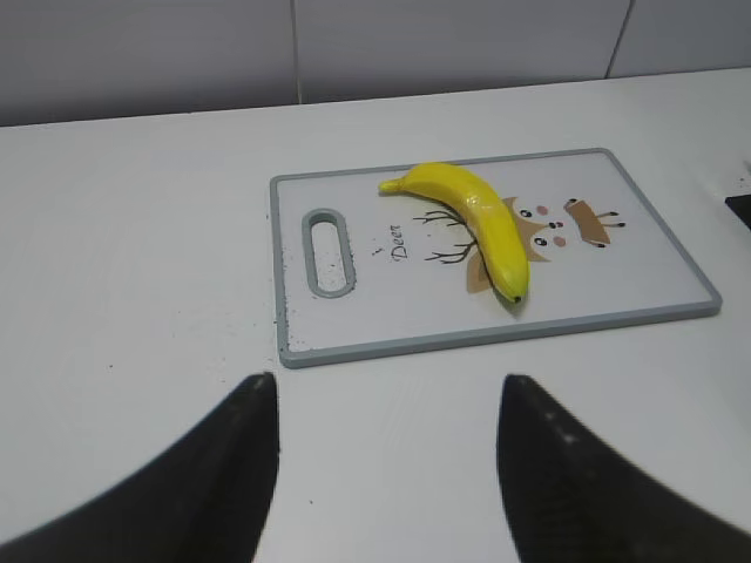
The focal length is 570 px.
L/R offset to the board located at column 397, row 286 from the tips, in cm? Round it. -> Right: 1 cm.
Give the depth of the board located at column 397, row 286 relative to the camera. In cm, please. Round it. -> Approx. 49 cm.
